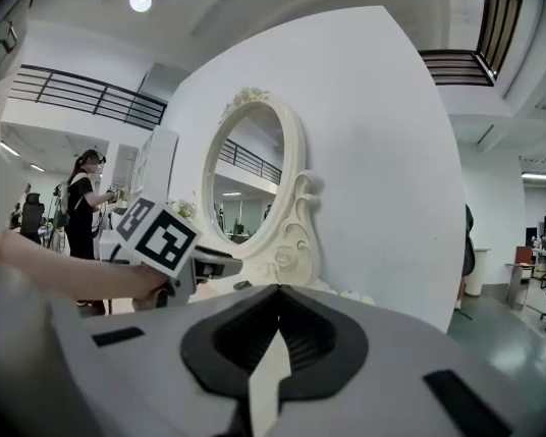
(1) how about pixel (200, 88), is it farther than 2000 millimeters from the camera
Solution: no
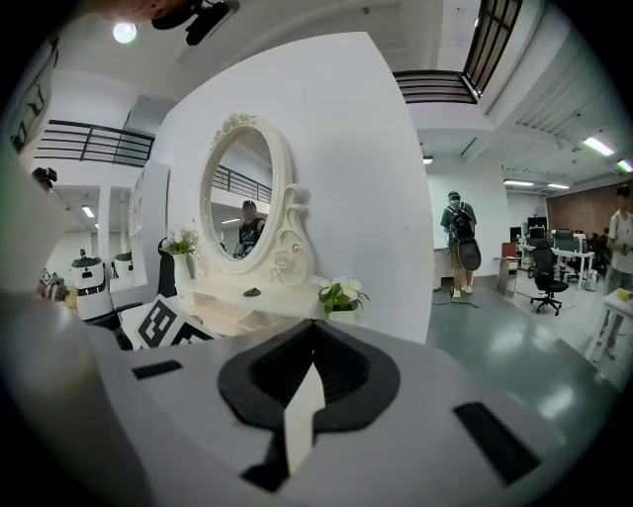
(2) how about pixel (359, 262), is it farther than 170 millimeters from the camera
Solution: yes
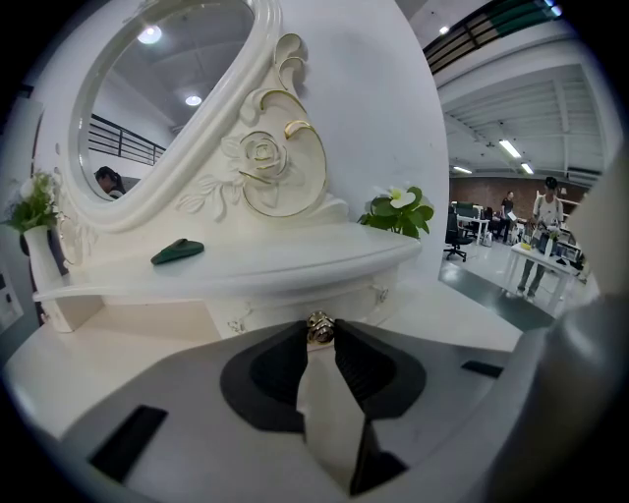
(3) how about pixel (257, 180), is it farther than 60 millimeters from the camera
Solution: yes
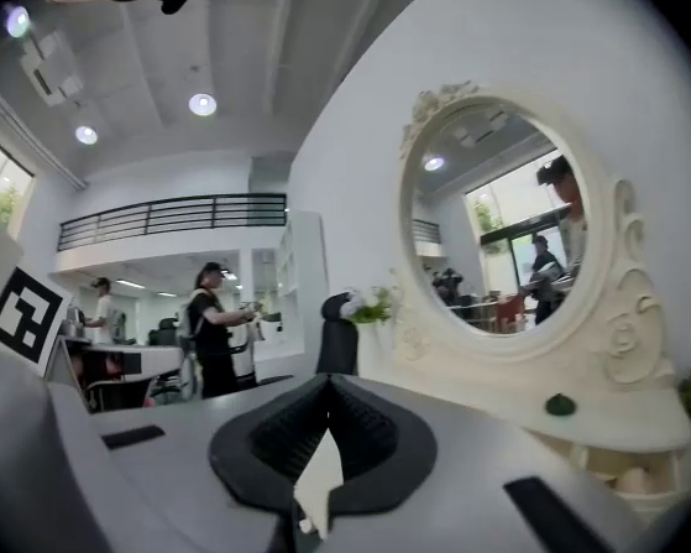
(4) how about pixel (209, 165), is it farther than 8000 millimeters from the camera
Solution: no
